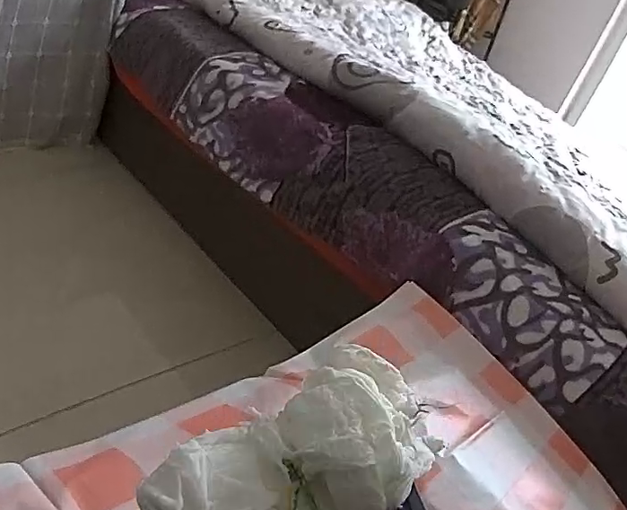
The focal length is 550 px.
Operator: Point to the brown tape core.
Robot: I can't spot any brown tape core.
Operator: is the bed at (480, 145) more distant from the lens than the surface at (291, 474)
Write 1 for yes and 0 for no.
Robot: 1
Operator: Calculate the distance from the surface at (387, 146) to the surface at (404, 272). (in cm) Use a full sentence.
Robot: As the crow flies, the surface at (387, 146) to the surface at (404, 272) is 23.0 centimeters.
